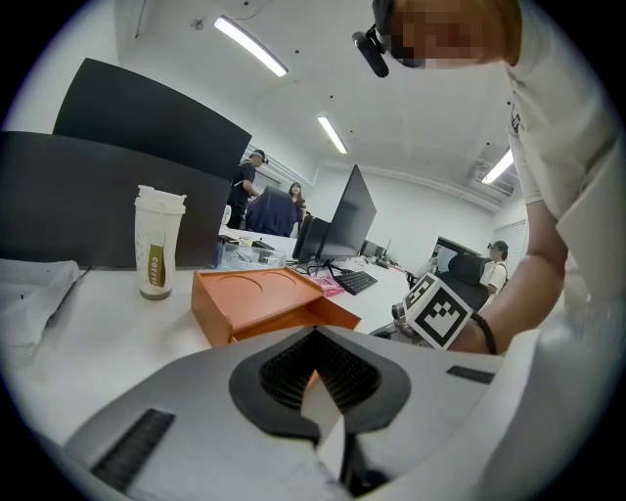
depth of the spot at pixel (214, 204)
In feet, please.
about 1.1 ft
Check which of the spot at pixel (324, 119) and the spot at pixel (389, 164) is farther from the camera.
the spot at pixel (389, 164)
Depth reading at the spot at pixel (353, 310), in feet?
about 1.5 ft
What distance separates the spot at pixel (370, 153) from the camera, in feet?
about 11.4 ft
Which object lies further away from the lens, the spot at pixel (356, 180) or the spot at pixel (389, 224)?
the spot at pixel (389, 224)
